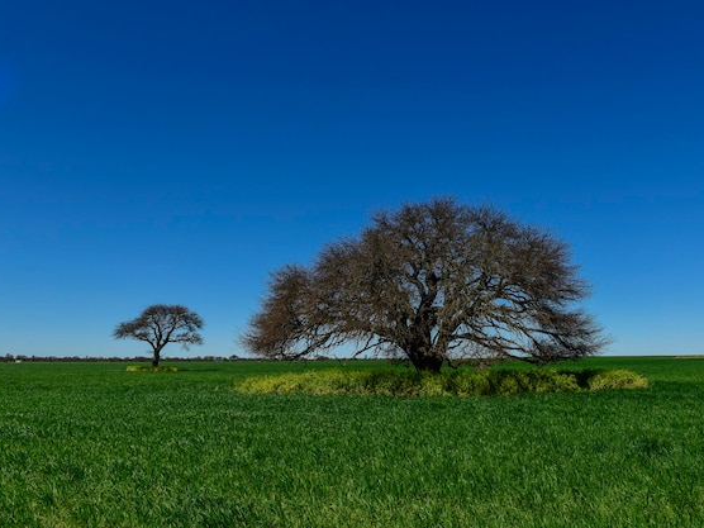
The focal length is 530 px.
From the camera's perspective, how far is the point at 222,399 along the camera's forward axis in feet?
84.0

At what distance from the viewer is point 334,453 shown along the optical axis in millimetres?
10908

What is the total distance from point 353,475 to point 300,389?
2124 cm

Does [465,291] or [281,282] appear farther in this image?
[281,282]

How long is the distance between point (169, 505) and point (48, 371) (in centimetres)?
8440

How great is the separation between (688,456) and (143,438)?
12.1m

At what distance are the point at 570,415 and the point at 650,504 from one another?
11.1 m

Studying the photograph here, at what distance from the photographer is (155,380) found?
49.6m

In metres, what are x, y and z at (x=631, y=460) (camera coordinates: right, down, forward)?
(5.26, 3.70, 10.17)

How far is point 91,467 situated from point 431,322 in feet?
68.2

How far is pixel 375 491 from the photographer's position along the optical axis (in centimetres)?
794

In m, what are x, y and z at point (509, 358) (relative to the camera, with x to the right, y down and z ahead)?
(8.38, 5.06, 28.56)

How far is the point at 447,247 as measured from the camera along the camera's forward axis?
2871 cm

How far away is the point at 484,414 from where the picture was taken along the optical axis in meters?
17.7

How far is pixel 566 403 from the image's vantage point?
22067 mm

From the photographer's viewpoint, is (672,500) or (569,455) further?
(569,455)

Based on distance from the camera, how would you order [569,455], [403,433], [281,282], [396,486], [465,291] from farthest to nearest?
1. [281,282]
2. [465,291]
3. [403,433]
4. [569,455]
5. [396,486]

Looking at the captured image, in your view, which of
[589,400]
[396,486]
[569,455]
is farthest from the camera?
[589,400]

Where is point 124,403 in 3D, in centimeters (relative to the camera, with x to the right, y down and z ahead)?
(-1052, 646, 2448)

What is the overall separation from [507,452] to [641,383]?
26.5 m

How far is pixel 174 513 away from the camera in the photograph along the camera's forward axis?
273 inches

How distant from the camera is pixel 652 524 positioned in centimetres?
631

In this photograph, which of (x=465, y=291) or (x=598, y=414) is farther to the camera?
(x=465, y=291)
